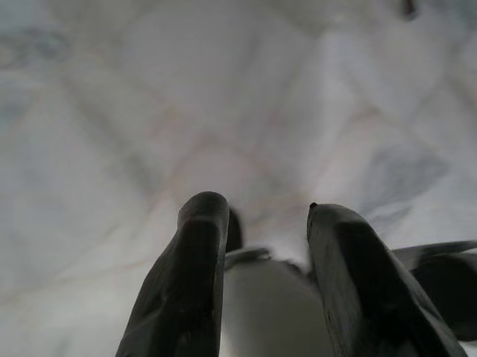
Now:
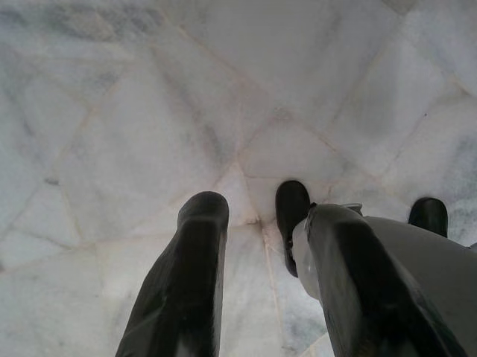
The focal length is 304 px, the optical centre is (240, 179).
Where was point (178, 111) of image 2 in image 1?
[99, 142]
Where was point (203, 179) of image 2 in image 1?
[133, 211]
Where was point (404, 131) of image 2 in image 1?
[326, 147]
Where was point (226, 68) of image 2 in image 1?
[147, 94]
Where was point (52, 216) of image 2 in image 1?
out of view
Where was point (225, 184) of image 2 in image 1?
[156, 215]
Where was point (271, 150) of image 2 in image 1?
[202, 176]
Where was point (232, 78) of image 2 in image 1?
[154, 105]
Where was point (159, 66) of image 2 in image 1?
[74, 95]
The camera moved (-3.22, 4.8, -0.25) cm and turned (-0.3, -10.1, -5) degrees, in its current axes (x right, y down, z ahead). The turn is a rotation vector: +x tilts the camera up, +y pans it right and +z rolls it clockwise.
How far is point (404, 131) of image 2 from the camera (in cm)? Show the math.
In image 1: (326, 147)
Lens distortion: small
With the camera's turn undone = (326, 147) rotated by (0.3, 10.1, 5) degrees = (390, 154)
Disparity in y = 154 - 131 = 23 px
Pixels from centre = 154 - 179 = -25 px
Depth = (focal length * move down - pixels from centre * move ahead) / disparity = (304 * 4.8 - (-25) * (-0.25)) / 23 = (1459.2 - 6.25) / 23 = 1452.95 / 23 = 63.2 cm
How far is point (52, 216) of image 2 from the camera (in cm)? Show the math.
In image 1: out of view, so can't triangulate
Depth ≈ 67.7 cm
